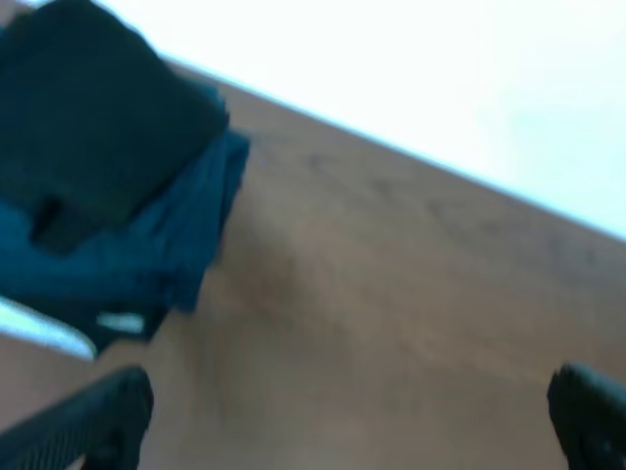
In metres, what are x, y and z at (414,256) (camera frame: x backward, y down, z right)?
(-0.587, 0.030, 0.143)

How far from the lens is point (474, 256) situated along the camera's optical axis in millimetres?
624

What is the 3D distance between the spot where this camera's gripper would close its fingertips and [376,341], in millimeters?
419

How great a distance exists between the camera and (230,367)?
43.4 centimetres

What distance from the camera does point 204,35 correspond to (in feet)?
1.999

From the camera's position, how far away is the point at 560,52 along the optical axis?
1.754ft

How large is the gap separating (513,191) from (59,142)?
0.688 meters

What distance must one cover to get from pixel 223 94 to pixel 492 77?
1.282 ft

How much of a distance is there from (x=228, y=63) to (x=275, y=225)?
0.269 metres

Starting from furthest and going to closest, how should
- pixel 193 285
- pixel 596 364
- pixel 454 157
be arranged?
pixel 454 157 > pixel 596 364 > pixel 193 285

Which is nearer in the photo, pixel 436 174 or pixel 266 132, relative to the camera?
pixel 266 132

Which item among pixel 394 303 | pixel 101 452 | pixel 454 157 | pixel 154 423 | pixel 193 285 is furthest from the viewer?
pixel 454 157

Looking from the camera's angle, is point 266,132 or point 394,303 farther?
point 266,132

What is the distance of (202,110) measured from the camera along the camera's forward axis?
441mm

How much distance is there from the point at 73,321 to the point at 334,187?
355 millimetres

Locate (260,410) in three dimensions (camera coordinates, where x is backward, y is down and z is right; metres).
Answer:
(-0.421, 0.172, -0.051)

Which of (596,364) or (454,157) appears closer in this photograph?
(596,364)

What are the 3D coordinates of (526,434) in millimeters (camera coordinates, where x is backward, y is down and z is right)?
(-490, 243, 260)

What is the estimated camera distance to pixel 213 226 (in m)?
0.425

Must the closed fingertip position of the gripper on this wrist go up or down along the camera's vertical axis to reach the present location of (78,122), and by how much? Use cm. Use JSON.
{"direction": "up", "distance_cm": 12.8}

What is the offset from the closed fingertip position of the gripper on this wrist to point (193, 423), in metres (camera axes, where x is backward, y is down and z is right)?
(-0.304, 0.139, -0.116)

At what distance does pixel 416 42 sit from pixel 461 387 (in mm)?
450

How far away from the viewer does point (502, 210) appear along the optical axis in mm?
704

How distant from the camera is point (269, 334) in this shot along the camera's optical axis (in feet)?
1.523

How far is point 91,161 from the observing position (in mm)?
364

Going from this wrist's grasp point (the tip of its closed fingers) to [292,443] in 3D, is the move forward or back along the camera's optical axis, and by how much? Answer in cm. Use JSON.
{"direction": "forward", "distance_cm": 31.8}

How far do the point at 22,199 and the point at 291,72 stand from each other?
0.403 m
